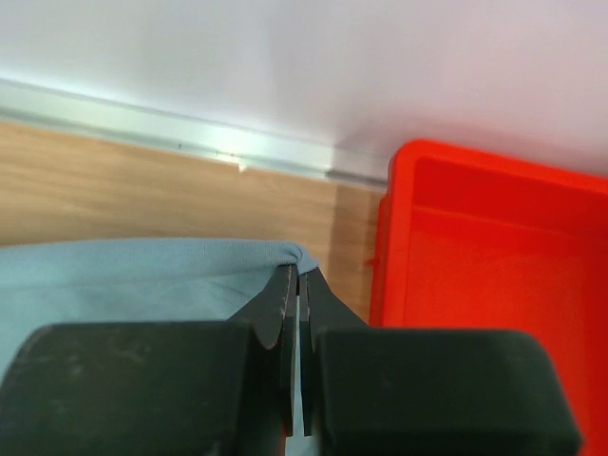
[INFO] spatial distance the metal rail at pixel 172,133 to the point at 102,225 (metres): 0.09
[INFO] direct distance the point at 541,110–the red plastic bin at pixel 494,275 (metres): 0.13
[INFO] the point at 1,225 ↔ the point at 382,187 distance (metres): 0.28
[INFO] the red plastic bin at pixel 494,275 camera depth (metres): 0.30
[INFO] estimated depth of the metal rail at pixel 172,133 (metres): 0.29
